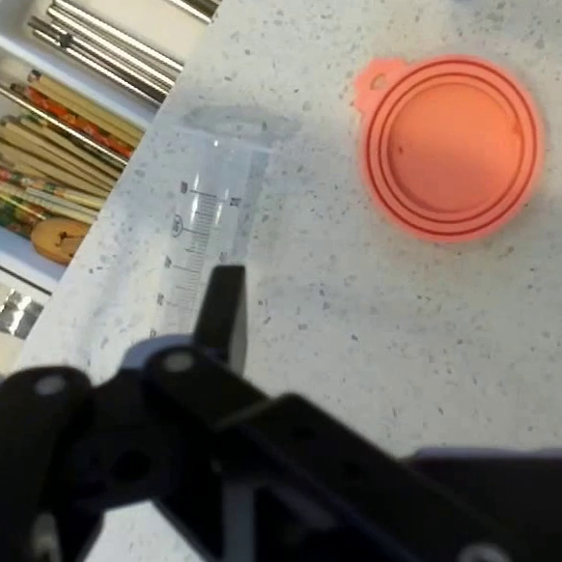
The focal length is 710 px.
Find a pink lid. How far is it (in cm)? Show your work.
Pixel: (451, 148)
Edge pixels: (445, 56), (455, 241)
Span in the image = sqrt((455 - 445)^2 + (241 - 56)^2) = 185 px
True span ≈ 9.1 cm
Depth = focal length * true span / span in the image = 710 * 9.1 / 185 = 34.9 cm
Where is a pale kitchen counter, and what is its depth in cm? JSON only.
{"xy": [356, 352], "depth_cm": 36.6}
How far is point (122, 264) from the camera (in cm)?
34.4
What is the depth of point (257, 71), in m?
0.338
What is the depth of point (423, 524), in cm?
7.3
